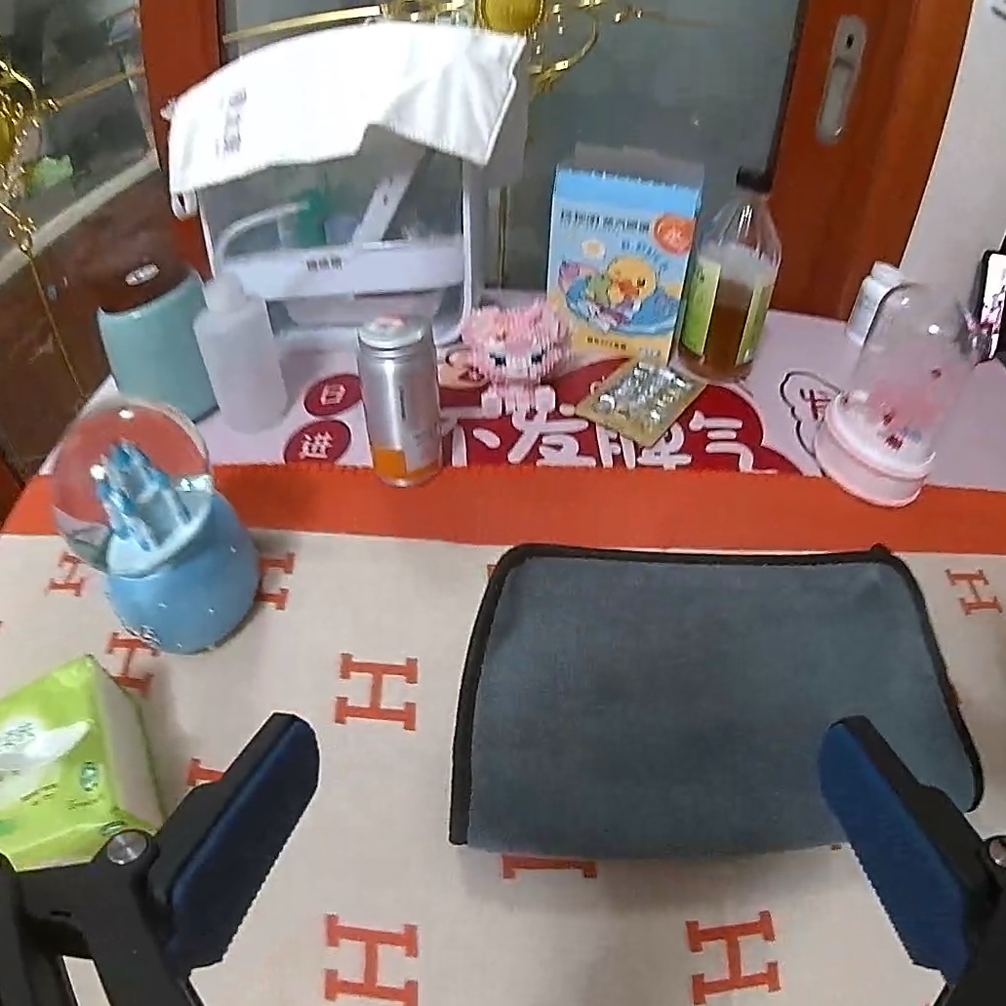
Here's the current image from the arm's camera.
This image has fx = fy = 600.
Operator: If you moved each item into the custom-cut foam slot meant for the other, which would refuse to go in, the grey towel located at (x=708, y=701) or the blister pack located at (x=645, y=398)? Return JSON.
Robot: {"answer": "the grey towel"}
Operator: Would the blister pack located at (x=645, y=398) need a longer hook than the blue snow globe located at (x=162, y=544) to pull it in to the camera? Return JSON.
Robot: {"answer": "yes"}
Operator: To get the silver can located at (x=398, y=403) sliding toward the blue snow globe located at (x=162, y=544), which side of it do I hit, right or left, camera view? Return JSON.
Robot: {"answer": "right"}
Operator: Which way, right or left, is the correct direction to pan the camera to centre the grey towel located at (x=708, y=701)? Return JSON.
Robot: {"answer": "right"}
